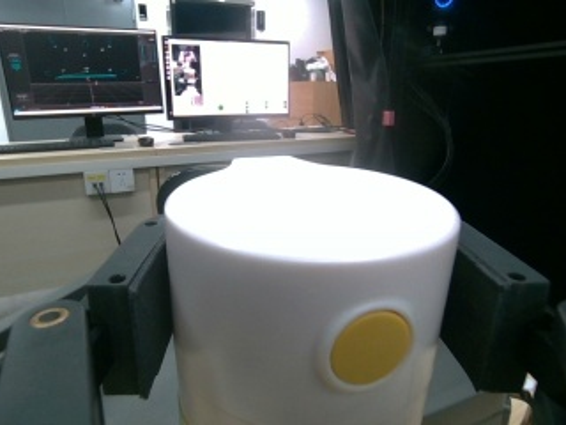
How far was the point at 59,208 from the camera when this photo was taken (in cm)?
131.9

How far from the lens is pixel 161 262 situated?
0.080 m

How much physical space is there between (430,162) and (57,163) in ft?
4.429

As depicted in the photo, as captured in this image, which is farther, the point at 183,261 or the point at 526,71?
the point at 526,71

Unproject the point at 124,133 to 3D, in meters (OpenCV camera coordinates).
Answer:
(-0.764, -0.379, 1.804)

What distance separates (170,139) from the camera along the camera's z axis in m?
1.660

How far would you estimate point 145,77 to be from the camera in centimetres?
163.9

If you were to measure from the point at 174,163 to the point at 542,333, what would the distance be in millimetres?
1486

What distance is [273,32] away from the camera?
12.777 feet

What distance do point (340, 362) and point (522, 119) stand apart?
1450 mm

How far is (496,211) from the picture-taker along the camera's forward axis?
1403 millimetres

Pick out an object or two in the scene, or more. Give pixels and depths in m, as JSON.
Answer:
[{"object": "held white cup", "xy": [310, 300], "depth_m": 0.058}]

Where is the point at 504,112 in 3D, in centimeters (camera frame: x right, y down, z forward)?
(72.8, -32.9, 130.0)

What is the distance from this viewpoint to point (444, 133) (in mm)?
1448

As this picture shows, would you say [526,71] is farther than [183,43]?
No

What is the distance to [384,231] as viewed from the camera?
65 mm

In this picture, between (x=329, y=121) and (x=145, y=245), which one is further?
(x=329, y=121)

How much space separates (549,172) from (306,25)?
3.315 m
